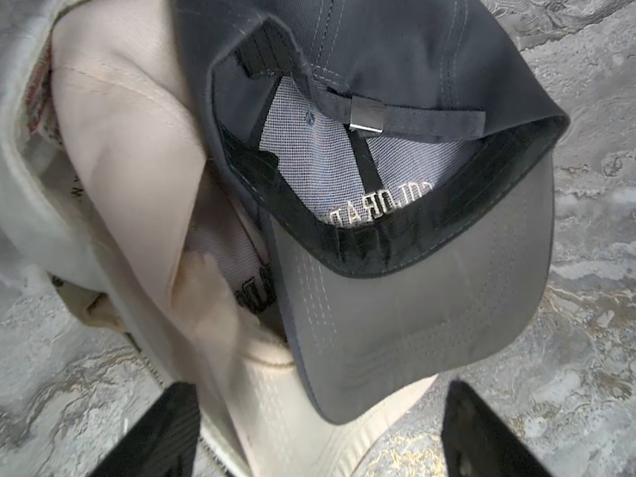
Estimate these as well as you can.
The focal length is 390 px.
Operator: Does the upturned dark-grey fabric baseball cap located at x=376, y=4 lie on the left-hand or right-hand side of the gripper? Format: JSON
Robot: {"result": "right"}
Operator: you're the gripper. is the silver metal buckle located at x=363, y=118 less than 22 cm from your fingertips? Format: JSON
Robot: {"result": true}
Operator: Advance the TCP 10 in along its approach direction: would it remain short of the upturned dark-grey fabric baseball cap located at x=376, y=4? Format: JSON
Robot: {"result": false}
